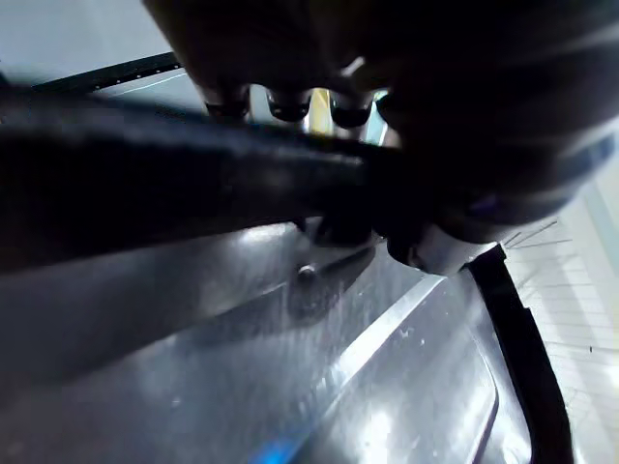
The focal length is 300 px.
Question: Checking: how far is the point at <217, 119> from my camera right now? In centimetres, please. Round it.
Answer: 7 centimetres

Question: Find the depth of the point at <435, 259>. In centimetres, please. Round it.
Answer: 10 centimetres

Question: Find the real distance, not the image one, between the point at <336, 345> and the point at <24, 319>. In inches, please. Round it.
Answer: 5 inches

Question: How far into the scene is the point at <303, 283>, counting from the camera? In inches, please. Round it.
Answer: 6 inches

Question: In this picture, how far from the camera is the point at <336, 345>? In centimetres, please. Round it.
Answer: 15 centimetres

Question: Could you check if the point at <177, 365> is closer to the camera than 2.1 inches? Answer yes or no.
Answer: No

